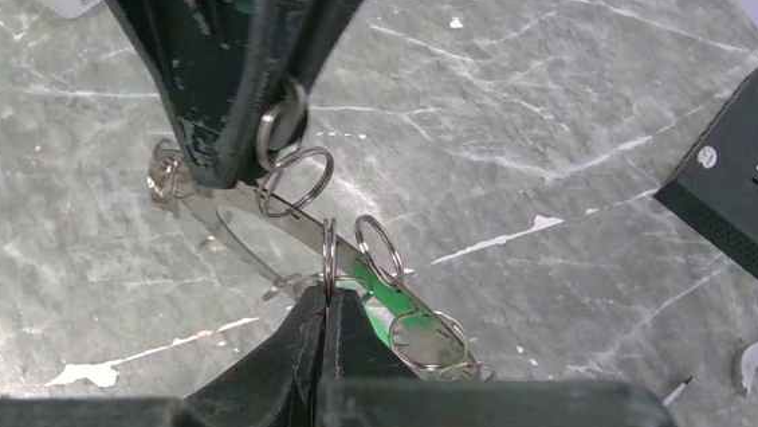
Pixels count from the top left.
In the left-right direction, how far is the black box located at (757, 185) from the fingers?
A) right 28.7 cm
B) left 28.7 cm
A
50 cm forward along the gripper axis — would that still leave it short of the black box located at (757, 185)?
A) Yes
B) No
B
